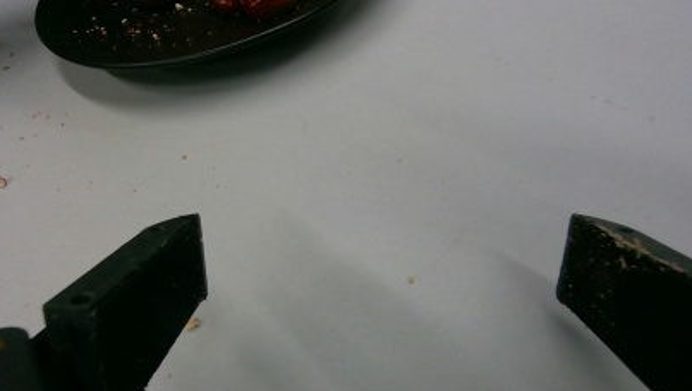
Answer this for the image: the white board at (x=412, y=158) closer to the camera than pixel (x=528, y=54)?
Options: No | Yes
Yes
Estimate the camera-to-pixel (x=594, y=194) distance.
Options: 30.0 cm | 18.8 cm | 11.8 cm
11.8 cm
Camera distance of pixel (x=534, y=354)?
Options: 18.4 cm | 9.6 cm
9.6 cm
